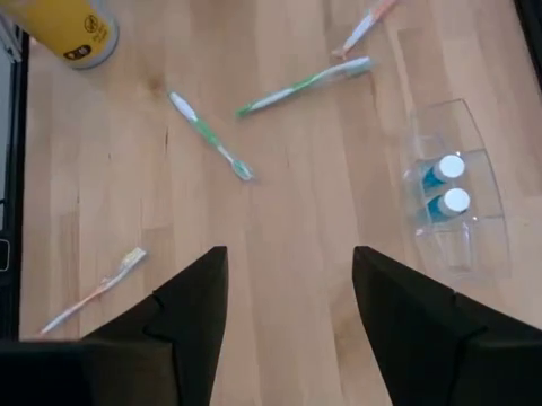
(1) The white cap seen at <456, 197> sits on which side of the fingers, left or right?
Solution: right
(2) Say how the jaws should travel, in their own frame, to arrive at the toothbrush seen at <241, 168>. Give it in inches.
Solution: 1.4in left, 2.9in down, 14.5in forward
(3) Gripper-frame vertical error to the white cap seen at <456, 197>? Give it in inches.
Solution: 2.4in down
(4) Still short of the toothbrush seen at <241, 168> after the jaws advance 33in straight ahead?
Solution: no
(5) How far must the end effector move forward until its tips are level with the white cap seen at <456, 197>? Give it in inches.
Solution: 8.8in
